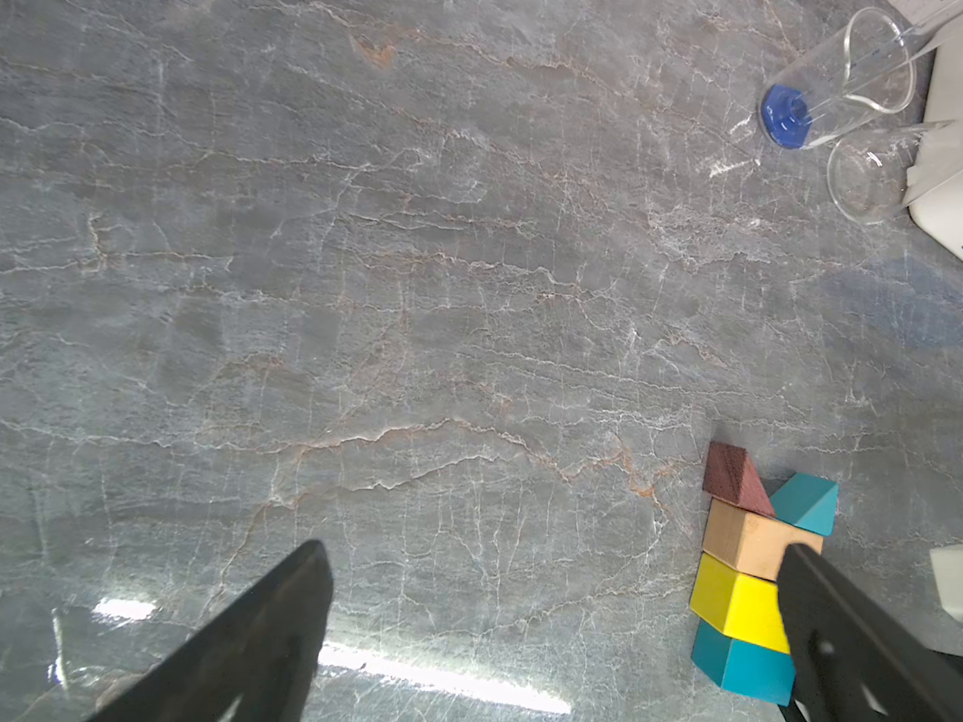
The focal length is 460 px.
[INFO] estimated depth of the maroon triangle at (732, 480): 10.0 inches
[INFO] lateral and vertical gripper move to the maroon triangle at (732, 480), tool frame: right 4.0 inches, down 4.2 inches
